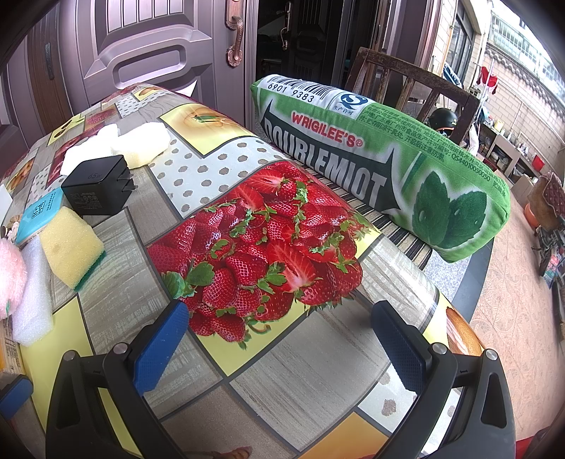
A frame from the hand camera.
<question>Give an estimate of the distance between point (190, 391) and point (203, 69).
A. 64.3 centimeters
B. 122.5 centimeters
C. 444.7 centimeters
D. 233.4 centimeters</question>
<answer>B. 122.5 centimeters</answer>
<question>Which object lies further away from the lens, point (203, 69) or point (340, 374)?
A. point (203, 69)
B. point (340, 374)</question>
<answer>A. point (203, 69)</answer>
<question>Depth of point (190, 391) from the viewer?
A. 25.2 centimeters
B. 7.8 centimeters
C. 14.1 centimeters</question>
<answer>B. 7.8 centimeters</answer>
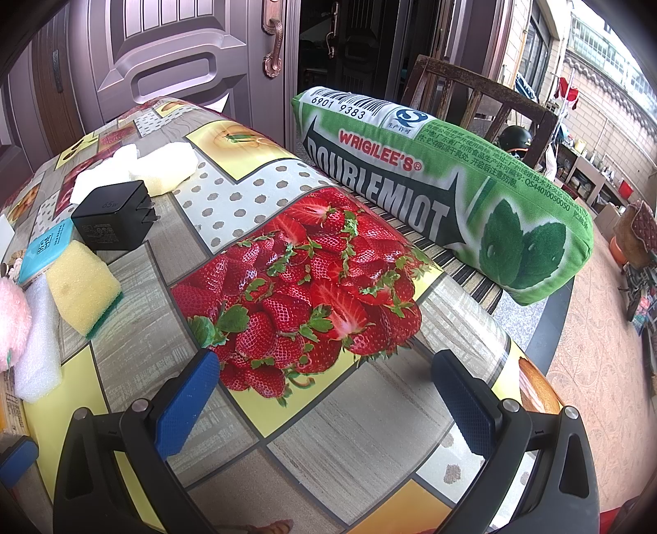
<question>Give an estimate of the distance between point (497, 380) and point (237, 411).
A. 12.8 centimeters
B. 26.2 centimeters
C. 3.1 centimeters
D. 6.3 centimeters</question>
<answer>A. 12.8 centimeters</answer>
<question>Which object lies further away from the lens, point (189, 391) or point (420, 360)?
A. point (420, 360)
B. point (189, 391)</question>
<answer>A. point (420, 360)</answer>
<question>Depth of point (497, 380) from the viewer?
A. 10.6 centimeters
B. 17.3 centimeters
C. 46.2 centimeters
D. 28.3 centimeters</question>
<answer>A. 10.6 centimeters</answer>
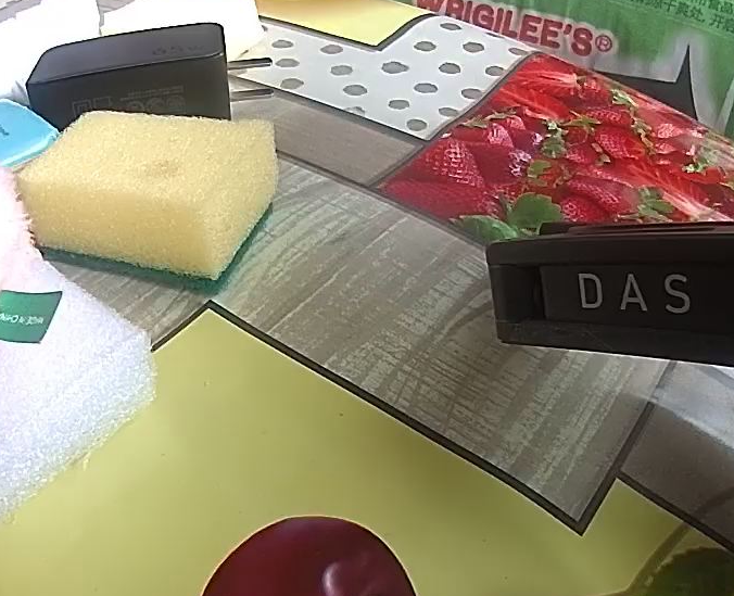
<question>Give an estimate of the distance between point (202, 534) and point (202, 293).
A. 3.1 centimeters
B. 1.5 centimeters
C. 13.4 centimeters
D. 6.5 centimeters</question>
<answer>D. 6.5 centimeters</answer>
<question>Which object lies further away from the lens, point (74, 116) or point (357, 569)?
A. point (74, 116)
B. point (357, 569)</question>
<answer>A. point (74, 116)</answer>
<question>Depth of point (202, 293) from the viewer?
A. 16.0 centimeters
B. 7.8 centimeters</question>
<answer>A. 16.0 centimeters</answer>
